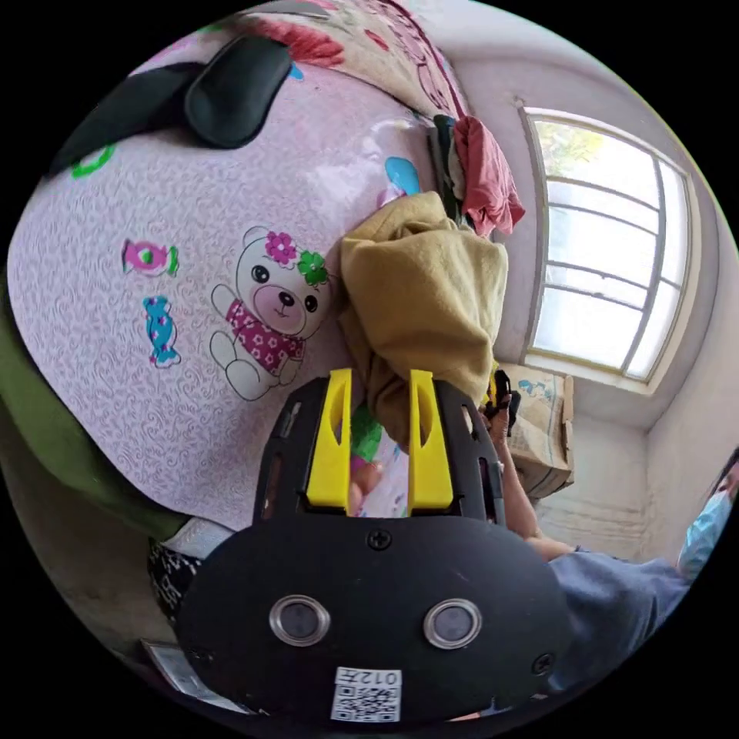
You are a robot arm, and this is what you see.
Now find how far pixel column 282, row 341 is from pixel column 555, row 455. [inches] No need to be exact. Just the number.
77
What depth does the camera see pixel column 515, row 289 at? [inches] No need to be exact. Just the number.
64
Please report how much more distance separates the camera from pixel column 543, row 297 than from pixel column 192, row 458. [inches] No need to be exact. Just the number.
62
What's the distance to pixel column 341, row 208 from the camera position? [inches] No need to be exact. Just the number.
8
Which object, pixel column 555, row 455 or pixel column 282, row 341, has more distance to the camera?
pixel column 555, row 455
